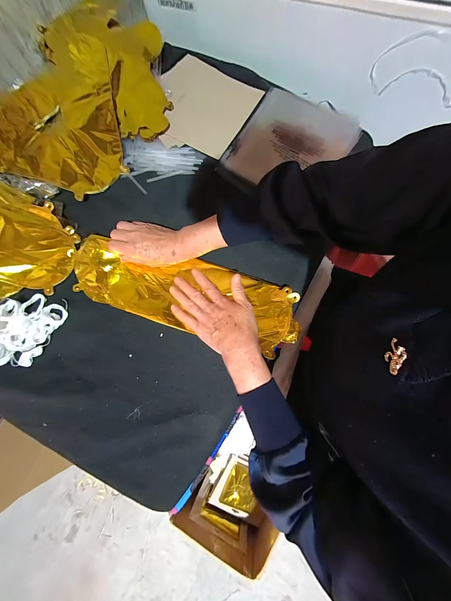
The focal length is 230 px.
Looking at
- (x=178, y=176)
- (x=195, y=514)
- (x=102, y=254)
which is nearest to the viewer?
(x=102, y=254)

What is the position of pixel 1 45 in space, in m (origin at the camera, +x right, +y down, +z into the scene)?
(-0.505, -0.576, 0.512)

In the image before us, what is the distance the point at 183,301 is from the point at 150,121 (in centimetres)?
37.8

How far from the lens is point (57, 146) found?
17.59 inches

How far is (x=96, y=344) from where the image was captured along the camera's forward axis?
1.309 ft

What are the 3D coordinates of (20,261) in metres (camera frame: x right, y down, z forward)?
(-0.366, -0.070, 0.406)

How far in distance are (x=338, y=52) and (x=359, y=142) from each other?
24.8 cm

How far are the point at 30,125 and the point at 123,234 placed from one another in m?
0.345

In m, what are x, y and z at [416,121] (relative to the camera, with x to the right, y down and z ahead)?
(0.472, -0.444, 0.554)

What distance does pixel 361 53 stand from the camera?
0.493 metres

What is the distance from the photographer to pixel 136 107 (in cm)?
47.0

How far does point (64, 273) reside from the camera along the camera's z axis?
1.373 ft

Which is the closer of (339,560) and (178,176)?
(339,560)

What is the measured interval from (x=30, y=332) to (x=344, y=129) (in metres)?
0.719

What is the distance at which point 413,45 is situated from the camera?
1.481 ft

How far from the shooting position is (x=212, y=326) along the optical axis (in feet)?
1.179

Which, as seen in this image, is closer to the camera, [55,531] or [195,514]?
[195,514]

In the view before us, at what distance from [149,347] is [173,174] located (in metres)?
0.355

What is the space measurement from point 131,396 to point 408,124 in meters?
0.884

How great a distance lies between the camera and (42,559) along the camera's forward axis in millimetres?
889

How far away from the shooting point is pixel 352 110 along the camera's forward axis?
0.603 m

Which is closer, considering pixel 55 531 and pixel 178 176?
pixel 178 176

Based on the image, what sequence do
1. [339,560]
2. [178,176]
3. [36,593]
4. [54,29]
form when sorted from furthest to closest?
1. [36,593]
2. [54,29]
3. [178,176]
4. [339,560]
